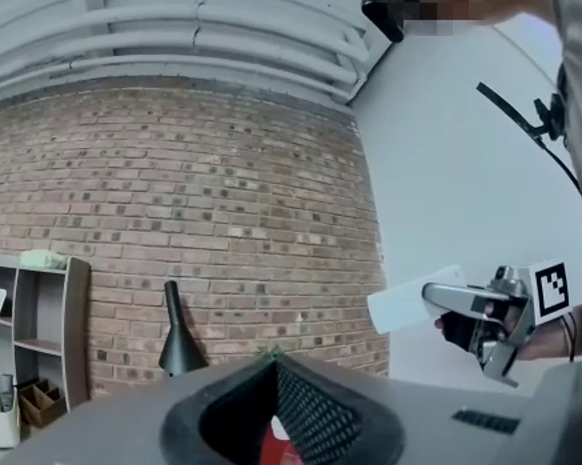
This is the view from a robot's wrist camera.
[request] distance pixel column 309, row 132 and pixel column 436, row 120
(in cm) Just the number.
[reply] 72
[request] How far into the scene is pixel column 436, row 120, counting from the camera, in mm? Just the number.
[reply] 886
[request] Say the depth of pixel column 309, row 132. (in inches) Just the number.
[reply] 48
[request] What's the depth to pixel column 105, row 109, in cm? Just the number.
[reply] 79
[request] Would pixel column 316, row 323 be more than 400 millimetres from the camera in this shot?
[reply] yes
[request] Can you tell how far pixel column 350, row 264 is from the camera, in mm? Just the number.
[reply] 1014
